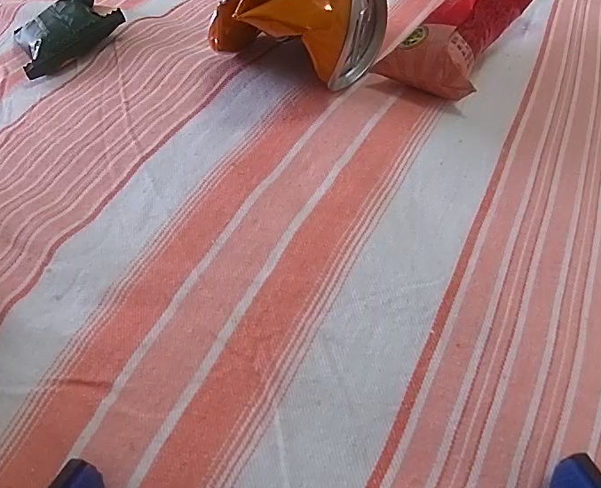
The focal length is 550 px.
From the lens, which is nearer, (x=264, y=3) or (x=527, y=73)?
(x=264, y=3)

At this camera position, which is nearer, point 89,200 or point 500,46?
point 89,200

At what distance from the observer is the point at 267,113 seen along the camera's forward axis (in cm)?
19.9

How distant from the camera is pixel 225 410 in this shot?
0.389 feet

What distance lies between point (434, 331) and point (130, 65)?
187 mm

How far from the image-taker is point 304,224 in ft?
0.52

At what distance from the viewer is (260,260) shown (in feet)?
0.49

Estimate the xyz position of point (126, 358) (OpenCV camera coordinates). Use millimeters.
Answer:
(-44, 27, 129)

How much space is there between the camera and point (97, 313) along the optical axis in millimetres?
139

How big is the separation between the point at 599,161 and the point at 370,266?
10.2 centimetres

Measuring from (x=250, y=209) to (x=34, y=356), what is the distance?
75mm

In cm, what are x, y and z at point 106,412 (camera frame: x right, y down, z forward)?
(-4.6, 3.8, 11.9)

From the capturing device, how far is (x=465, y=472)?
105 mm

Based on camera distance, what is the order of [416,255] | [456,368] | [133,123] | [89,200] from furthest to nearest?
[133,123], [89,200], [416,255], [456,368]

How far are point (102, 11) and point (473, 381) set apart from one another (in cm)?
28.4

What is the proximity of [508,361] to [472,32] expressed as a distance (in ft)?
0.46

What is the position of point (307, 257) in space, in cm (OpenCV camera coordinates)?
(0.2, 0.4, 14.9)

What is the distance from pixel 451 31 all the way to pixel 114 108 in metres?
0.14

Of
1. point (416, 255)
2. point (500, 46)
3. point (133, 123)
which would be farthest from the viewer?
point (500, 46)

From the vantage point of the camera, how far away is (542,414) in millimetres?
113

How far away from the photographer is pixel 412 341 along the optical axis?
0.13 metres

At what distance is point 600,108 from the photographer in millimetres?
203

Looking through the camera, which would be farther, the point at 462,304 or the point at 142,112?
the point at 142,112
